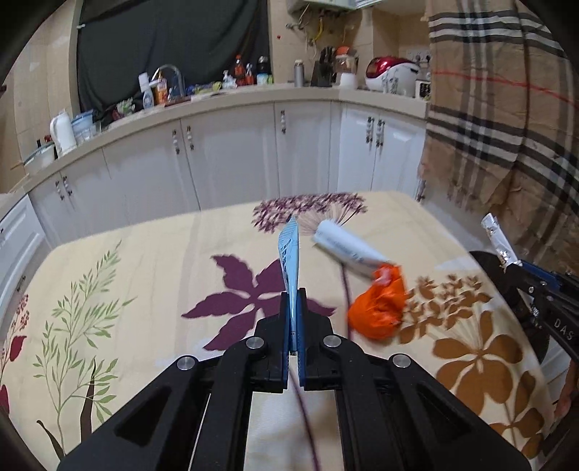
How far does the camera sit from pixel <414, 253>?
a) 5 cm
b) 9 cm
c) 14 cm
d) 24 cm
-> d
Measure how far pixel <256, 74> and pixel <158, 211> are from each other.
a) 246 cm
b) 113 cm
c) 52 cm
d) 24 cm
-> b
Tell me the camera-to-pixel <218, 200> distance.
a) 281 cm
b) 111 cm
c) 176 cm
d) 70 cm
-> b
